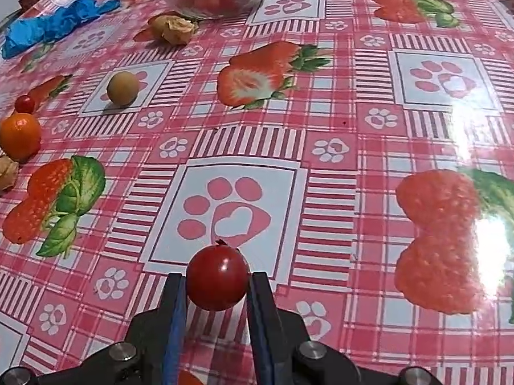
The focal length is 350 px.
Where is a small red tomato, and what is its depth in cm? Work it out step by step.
Location: (218, 269)
Endpoints: (192, 302), (240, 254)
Size in pixels = sqrt((240 - 192)**2 + (302 - 254)**2) = 68 px
True size ~ 2.3 cm
Distance = focal length * true size / size in pixels = 350 * 2.3 / 68 = 11.8 cm
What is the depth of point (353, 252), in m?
0.144
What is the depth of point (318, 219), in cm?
16.0
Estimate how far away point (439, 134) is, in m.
0.167
